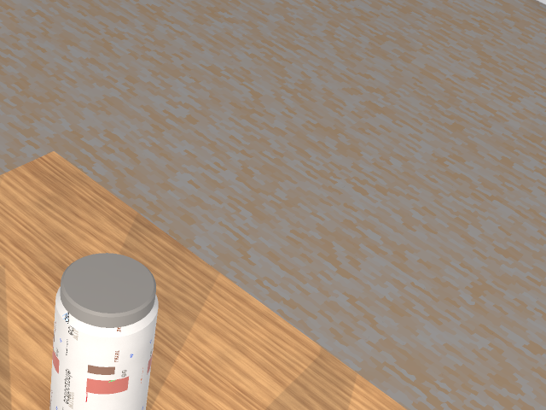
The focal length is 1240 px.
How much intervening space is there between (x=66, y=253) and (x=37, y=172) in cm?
13.0

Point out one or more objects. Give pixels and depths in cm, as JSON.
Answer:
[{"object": "jar", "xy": [103, 335], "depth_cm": 93.5}]

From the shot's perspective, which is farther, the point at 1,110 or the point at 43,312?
the point at 1,110

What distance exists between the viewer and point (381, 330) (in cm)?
243.2

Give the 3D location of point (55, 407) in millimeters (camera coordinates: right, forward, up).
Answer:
(-177, 1008, -164)

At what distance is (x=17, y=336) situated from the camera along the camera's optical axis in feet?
3.605

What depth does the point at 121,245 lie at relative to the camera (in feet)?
3.992

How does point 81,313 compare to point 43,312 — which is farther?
point 43,312

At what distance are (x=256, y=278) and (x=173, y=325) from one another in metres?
1.362

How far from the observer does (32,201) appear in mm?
1250

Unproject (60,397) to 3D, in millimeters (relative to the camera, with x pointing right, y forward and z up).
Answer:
(-170, 994, -154)

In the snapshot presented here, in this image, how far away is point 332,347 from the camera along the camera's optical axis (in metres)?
2.376

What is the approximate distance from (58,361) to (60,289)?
0.058m

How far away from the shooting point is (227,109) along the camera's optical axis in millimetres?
2965

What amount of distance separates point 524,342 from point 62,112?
3.813 ft

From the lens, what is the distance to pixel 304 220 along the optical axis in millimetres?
2671

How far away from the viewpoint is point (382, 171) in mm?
2859
